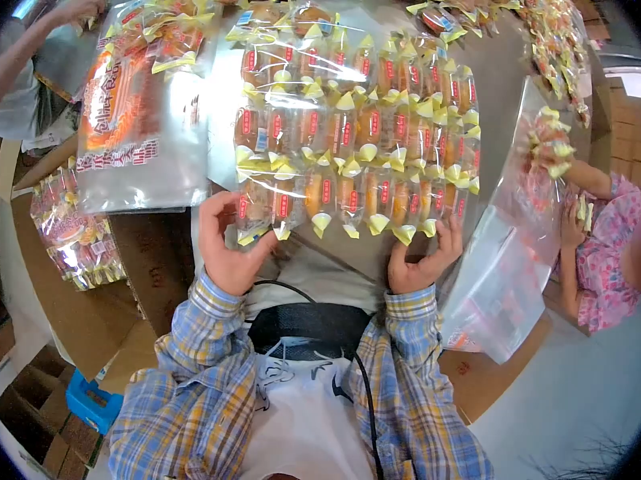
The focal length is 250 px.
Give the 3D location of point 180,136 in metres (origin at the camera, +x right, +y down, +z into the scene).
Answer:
(-0.191, -0.142, 0.277)

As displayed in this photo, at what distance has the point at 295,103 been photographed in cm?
23.7

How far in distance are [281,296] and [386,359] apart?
213 millimetres

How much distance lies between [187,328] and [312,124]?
313 mm

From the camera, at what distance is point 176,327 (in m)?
0.306

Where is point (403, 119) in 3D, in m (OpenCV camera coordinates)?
(0.099, -0.143, 0.257)

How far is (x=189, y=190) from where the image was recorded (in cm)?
29.9

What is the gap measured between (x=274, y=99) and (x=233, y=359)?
0.337m

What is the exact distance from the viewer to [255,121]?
0.238 meters

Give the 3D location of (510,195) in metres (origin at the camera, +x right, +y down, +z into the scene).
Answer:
(0.403, -0.092, 0.402)

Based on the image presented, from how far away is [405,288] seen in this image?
354 millimetres

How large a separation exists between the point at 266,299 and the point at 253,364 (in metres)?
0.149

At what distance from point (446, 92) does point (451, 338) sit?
1.501 feet

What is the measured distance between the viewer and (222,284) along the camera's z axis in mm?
285

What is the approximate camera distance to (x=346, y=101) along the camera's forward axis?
24.8 cm

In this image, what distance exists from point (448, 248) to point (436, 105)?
0.194 meters

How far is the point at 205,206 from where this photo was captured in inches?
10.39

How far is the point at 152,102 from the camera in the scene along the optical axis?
24.8 centimetres
